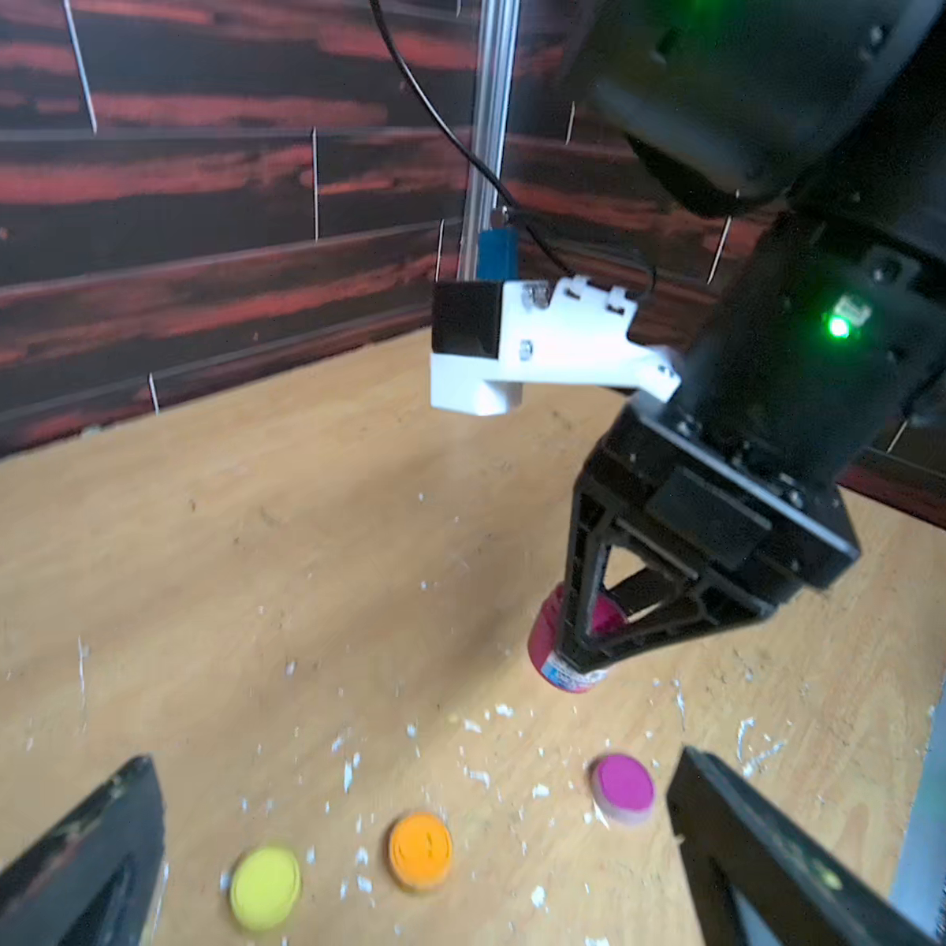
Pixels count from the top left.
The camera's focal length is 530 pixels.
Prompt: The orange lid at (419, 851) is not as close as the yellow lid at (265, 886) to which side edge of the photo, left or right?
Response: left

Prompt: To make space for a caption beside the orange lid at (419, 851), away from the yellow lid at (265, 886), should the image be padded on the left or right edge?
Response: right

